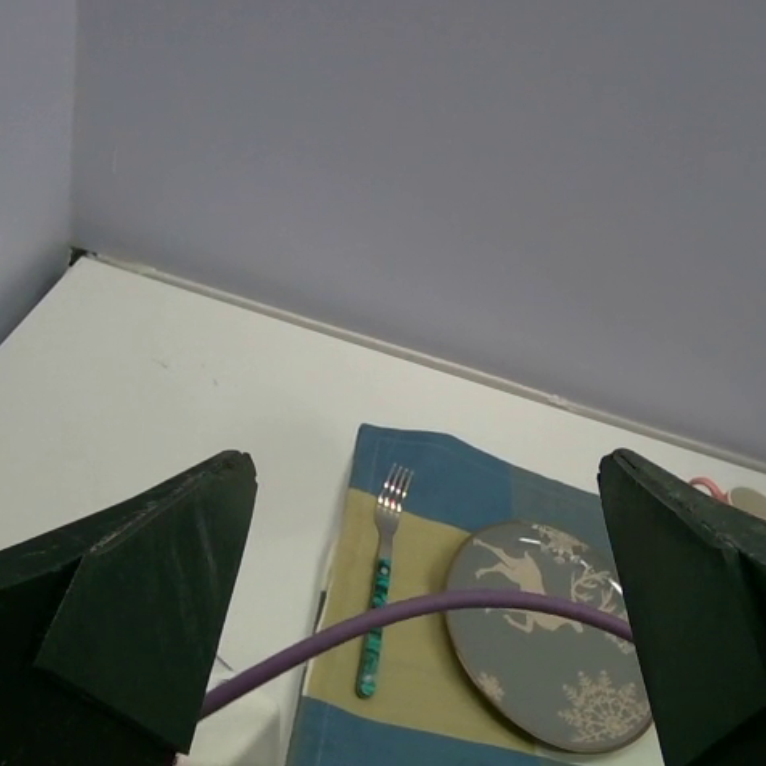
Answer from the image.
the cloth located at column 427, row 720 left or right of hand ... left
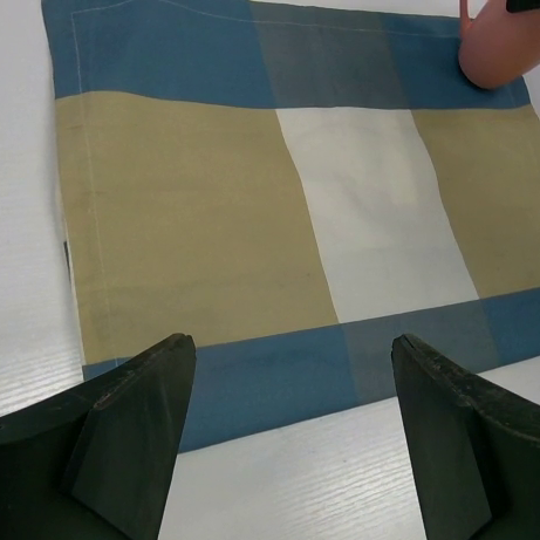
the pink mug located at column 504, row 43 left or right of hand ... right
